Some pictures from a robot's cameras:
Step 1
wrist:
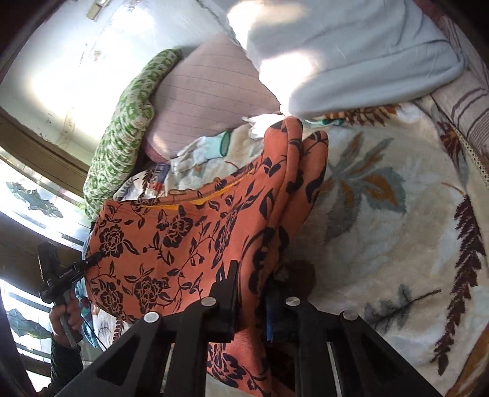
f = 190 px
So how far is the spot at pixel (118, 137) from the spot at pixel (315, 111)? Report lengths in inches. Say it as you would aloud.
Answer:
Twenty inches.
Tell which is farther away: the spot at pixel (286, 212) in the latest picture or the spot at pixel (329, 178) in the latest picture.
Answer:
The spot at pixel (329, 178) in the latest picture.
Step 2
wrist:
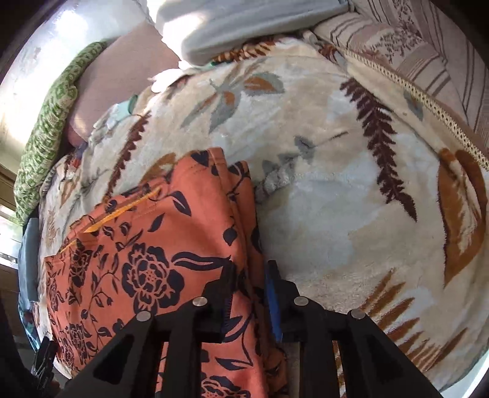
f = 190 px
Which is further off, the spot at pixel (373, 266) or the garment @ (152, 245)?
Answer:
The garment @ (152, 245).
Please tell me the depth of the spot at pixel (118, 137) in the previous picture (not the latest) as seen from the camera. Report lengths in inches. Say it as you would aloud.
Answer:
Sixteen inches.
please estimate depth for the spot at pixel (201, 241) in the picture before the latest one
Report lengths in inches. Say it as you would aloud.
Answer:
Eight inches.
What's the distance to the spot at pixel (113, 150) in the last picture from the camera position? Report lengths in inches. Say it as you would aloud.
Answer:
Twelve inches.
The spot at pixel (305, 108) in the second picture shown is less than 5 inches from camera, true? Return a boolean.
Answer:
False
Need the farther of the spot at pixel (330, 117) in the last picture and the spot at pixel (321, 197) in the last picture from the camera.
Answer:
The spot at pixel (330, 117) in the last picture.
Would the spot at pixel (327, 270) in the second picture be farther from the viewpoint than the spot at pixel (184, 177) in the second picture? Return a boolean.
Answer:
False
